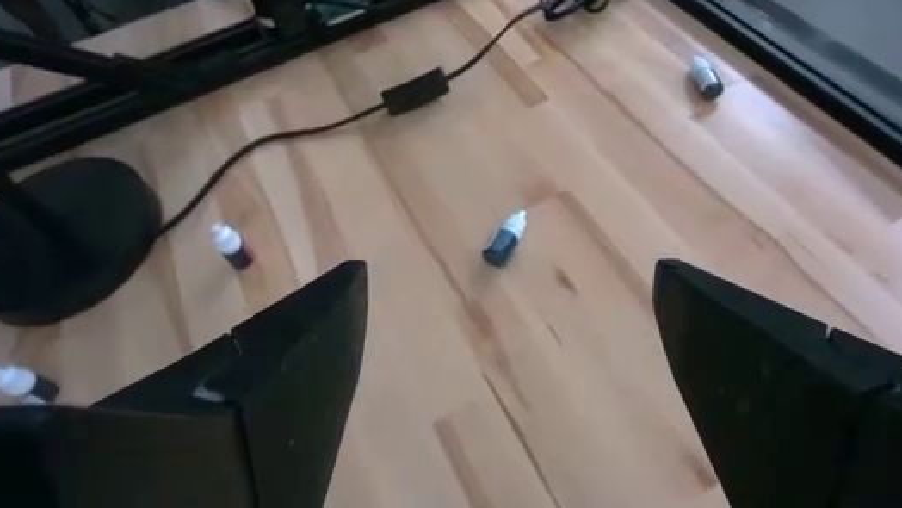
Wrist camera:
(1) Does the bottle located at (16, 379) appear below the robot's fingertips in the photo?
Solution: yes
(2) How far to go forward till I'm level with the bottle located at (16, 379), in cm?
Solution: ~20.1 centimeters
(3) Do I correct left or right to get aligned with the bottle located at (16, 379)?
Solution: left
